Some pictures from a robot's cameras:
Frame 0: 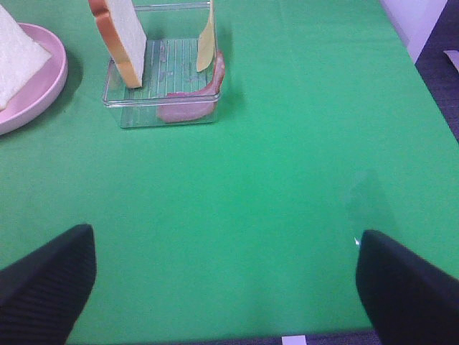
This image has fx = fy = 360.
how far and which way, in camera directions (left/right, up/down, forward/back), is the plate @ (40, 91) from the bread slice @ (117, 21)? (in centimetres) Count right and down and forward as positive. (-11.9, 6.9, 6.0)
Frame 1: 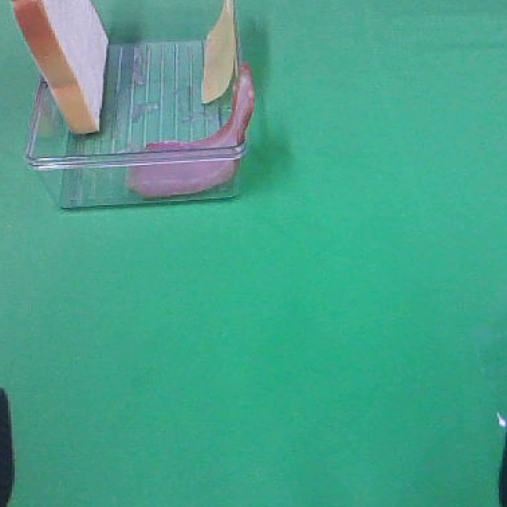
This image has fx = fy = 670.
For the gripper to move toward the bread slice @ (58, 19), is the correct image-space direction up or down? up
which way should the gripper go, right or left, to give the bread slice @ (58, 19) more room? right
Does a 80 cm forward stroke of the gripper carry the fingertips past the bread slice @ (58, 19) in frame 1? Yes
